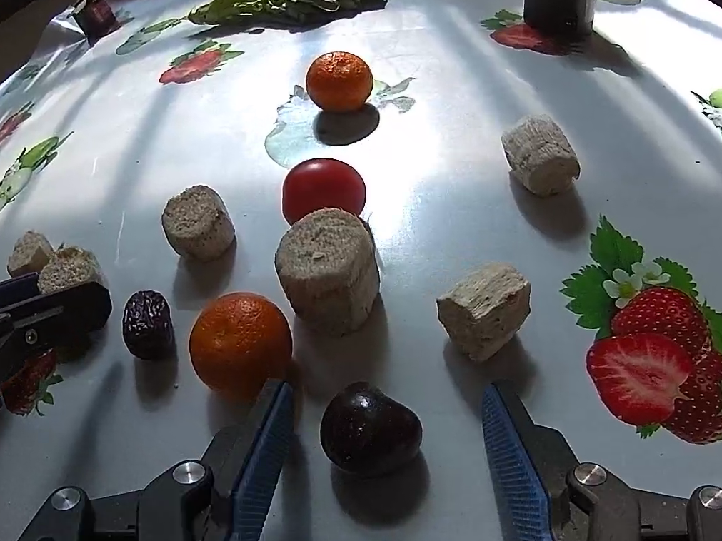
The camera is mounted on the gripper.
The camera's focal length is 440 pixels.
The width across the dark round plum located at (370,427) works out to 27 mm.
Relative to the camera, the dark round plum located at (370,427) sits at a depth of 105 mm.
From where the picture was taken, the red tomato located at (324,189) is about 154 mm away.
